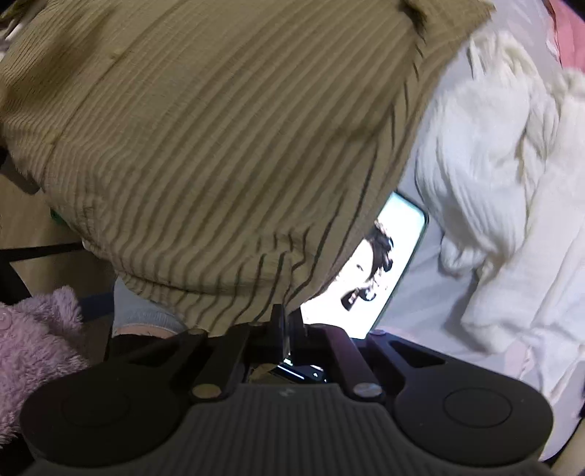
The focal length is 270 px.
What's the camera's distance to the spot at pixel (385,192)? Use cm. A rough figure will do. Maybe 17 centimeters.
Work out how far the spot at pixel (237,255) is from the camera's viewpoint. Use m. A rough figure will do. The camera is 0.17 meters from the spot at pixel (237,255).
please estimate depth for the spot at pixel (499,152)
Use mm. Depth: 176 millimeters.
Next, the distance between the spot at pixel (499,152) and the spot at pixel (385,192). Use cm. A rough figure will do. About 13 centimeters apart.
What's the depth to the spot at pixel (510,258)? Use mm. Its depth is about 160 millimeters.
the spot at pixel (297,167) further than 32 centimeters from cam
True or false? False.
